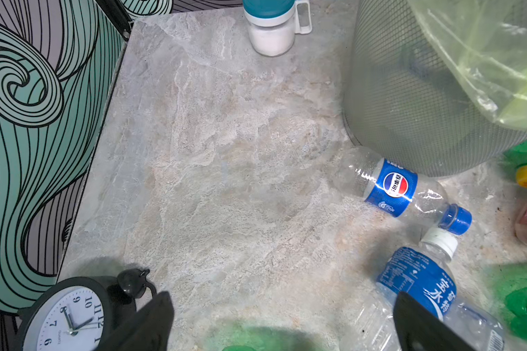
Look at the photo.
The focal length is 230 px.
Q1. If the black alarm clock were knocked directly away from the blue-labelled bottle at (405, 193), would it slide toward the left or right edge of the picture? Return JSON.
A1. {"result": "left"}

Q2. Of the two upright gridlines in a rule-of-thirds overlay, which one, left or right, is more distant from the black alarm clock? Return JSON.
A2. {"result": "right"}

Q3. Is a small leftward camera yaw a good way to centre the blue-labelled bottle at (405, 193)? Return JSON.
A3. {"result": "no"}

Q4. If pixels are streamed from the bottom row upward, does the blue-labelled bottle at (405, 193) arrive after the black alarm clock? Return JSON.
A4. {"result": "yes"}

